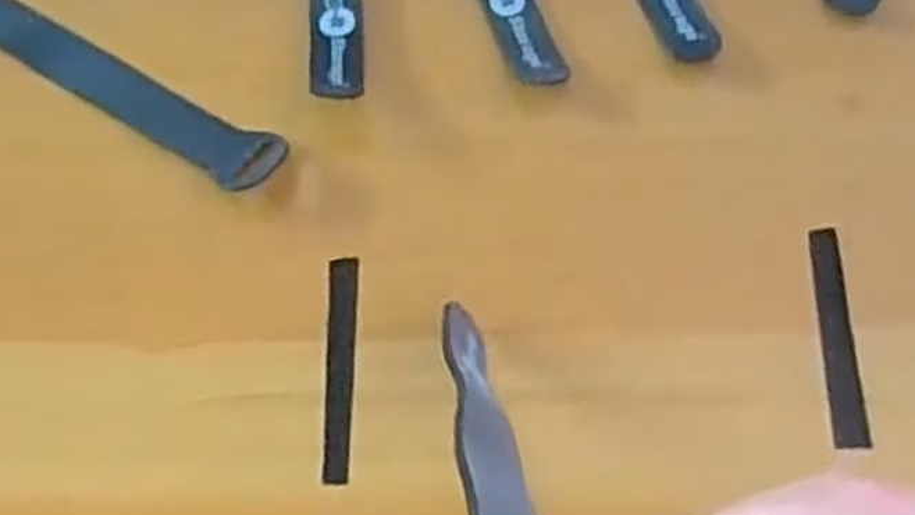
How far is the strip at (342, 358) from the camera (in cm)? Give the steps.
Edge pixels: (343, 257), (336, 485)
Actual size ~ 7.5 cm
Apparent size = sqrt((343 - 336)**2 + (485 - 257)**2) = 228 px
Focal length ~ 1120 px
Depth = focal length * actual size / apparent size = 1120 * 7.5 / 228 = 36.8 cm
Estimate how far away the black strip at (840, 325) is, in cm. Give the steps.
Edge pixels: (821, 227), (853, 450)
Actual size ~ 7.2 cm
Apparent size = sqrt((853 - 821)**2 + (450 - 227)**2) = 225 px
Depth = focal length * actual size / apparent size = 1120 * 7.2 / 225 = 35.8 cm
